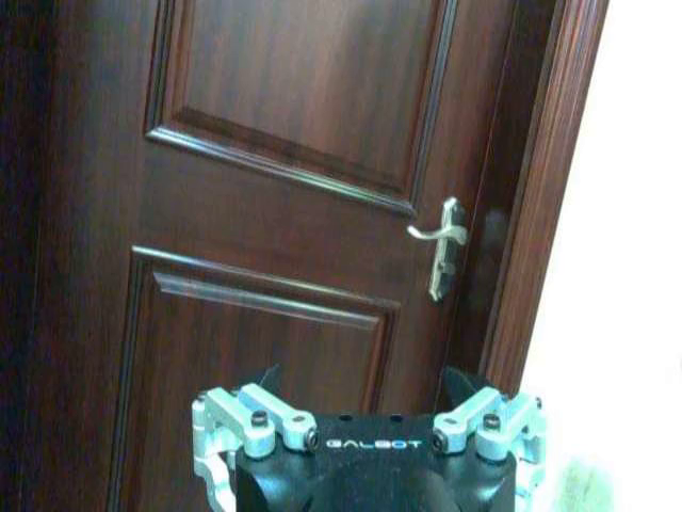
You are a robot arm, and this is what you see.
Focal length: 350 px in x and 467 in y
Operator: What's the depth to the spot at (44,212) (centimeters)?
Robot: About 47.0 cm
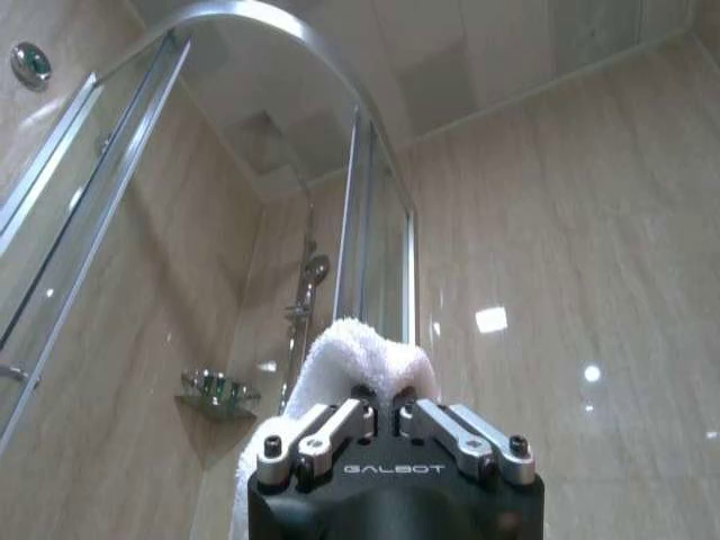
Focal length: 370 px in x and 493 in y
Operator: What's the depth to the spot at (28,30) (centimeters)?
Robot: About 108.5 cm
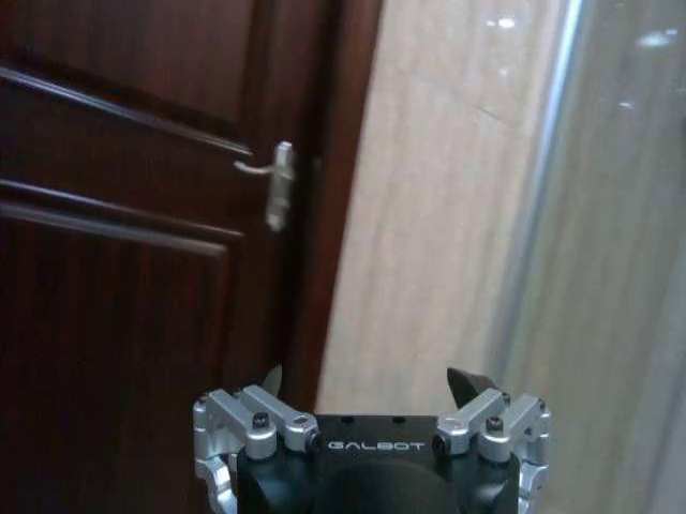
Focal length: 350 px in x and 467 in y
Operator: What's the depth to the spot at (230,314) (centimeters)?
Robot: About 76.6 cm
